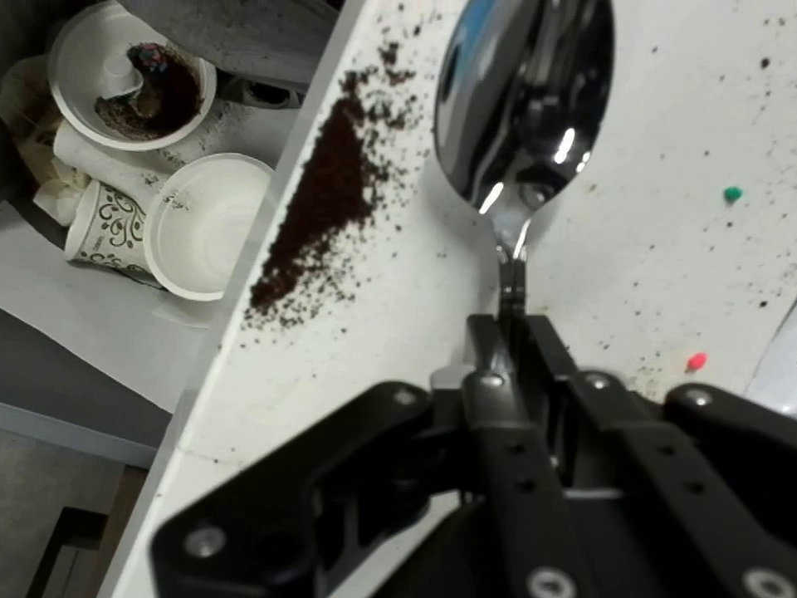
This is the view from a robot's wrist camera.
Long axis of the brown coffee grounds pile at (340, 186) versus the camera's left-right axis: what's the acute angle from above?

~64 deg

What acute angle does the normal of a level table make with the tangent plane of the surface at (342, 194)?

~89 deg

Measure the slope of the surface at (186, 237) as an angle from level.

~31 deg

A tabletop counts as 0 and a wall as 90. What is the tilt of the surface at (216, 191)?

~13 deg

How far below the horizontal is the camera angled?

~66 deg

